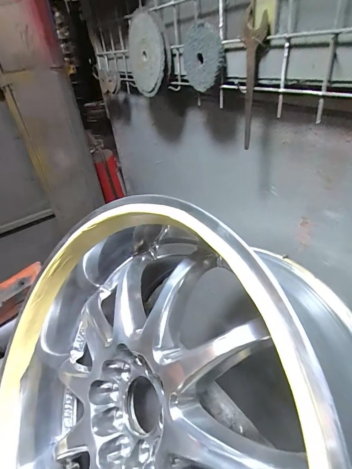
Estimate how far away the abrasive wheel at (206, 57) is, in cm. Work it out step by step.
Endpoints: (198, 21), (204, 93)
True span ≈ 10.8 cm
Apparent span = √((204 - 198)² + (93 - 21)²) = 72 px
Focal length ≈ 280 px
Distance from the camera = focal length × true span / apparent span = 280 × 10.8 / 72 = 42.0 cm
